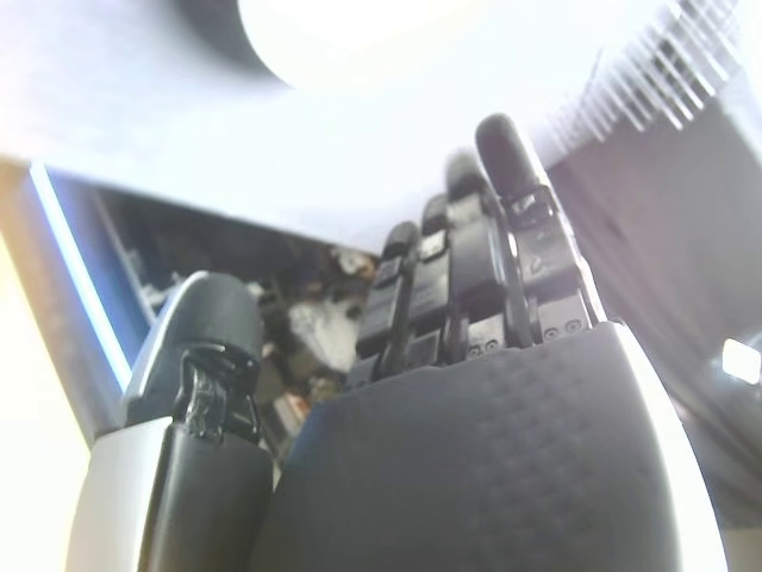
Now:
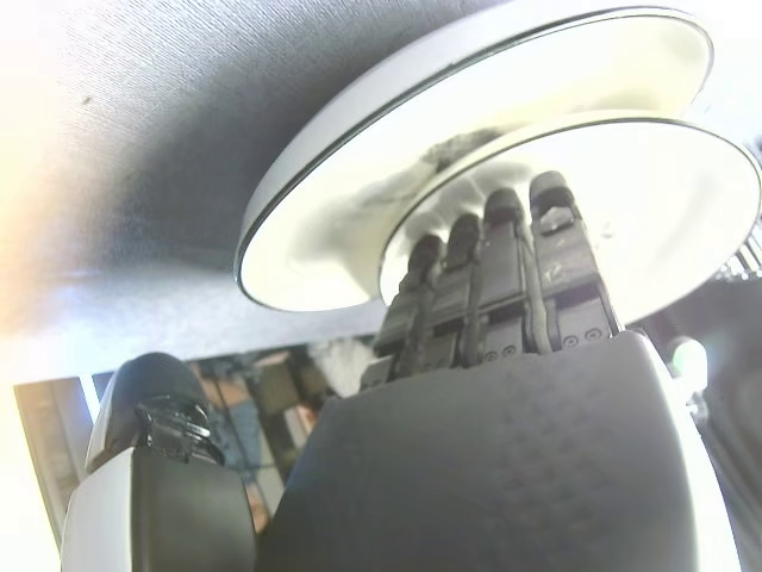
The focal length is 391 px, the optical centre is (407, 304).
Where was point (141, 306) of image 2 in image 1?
[149, 79]
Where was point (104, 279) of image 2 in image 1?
[127, 23]
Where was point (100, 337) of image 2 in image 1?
[116, 120]
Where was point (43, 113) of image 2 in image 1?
out of view
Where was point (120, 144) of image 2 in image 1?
out of view
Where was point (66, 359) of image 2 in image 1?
[88, 147]
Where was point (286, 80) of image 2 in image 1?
out of view
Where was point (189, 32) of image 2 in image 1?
out of view
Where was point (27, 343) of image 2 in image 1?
[64, 105]
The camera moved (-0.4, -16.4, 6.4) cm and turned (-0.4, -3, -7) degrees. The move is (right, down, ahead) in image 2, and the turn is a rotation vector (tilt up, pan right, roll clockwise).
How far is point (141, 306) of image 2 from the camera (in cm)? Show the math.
In image 1: (149, 79)
Lens distortion: small
Without the rotation = (149, 79) rotated by (0.4, 3, 7) degrees = (205, 54)
Parallax in y = 54 − 306 = -252 px
Pixels from centre = 54 − 304 = -250 px
Depth = (focal length × move down − pixels from centre × move ahead) / parallax = (391 × (-16.4) − (-250) × 6.4) / (-252) = (-6412.4 − (-1600)) / (-252) = -4812.4 / (-252) = 19.1 cm
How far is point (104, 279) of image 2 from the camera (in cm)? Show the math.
In image 1: (127, 23)
Lens distortion: small
Without the rotation = (127, 23) rotated by (0.4, 3, 7) degrees = (190, -2)
Parallax in y = -2 − 279 = -281 px
Pixels from centre = -2 − 304 = -306 px
Depth = (focal length × move down − pixels from centre × move ahead) / parallax = (391 × (-16.4) − (-306) × 6.4) / (-281) = (-6412.4 − (-1958.4)) / (-281) = -4454 / (-281) = 15.9 cm
